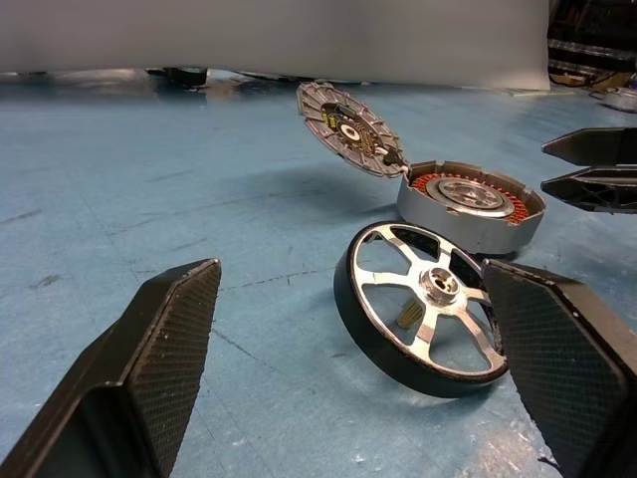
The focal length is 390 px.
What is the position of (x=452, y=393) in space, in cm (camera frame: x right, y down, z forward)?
(5.0, 5.8, 14.7)

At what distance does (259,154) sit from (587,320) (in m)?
0.311

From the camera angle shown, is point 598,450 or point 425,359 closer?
point 598,450

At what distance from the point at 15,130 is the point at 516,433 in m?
0.402

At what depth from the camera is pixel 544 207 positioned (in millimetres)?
248

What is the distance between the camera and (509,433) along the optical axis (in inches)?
5.71

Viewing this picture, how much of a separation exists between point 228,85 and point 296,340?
0.486 metres

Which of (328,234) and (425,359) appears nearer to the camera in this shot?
(425,359)

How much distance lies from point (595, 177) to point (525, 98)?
78.1 centimetres

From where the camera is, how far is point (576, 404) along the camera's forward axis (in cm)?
6.7

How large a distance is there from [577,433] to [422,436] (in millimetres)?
81

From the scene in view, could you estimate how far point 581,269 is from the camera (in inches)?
10.20

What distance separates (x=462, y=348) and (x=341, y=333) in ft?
0.185

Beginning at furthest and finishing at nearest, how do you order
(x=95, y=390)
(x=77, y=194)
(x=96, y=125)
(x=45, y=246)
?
(x=96, y=125)
(x=77, y=194)
(x=45, y=246)
(x=95, y=390)

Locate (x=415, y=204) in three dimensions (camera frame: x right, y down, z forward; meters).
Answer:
(0.062, -0.023, 0.250)

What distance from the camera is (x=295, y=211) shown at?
26.6 cm

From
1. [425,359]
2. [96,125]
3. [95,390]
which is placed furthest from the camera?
[96,125]

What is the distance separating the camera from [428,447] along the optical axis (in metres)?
0.135

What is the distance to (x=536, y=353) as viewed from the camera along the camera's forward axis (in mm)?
79

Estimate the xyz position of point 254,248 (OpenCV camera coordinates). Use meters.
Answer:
(-0.036, 0.004, 0.222)

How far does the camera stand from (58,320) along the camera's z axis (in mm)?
156

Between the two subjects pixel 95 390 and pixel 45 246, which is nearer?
pixel 95 390

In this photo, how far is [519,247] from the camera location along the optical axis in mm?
244
